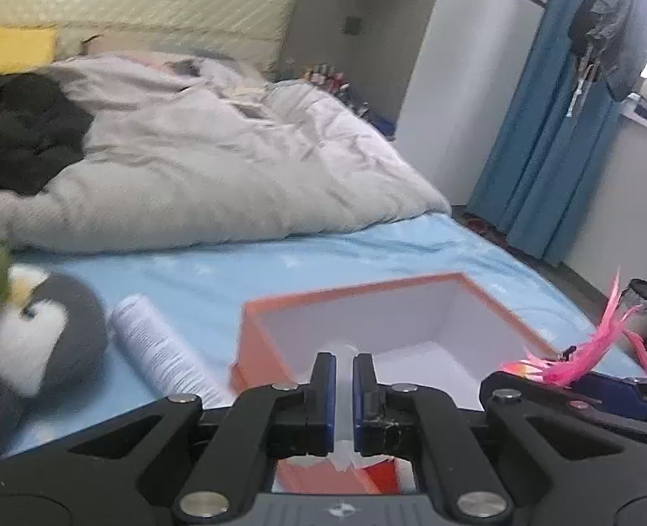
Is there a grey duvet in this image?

Yes.

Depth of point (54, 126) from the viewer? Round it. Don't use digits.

Twenty-eight inches.

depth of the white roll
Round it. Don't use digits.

Eighteen inches.

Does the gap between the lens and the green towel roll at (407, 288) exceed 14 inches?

No green towel roll visible.

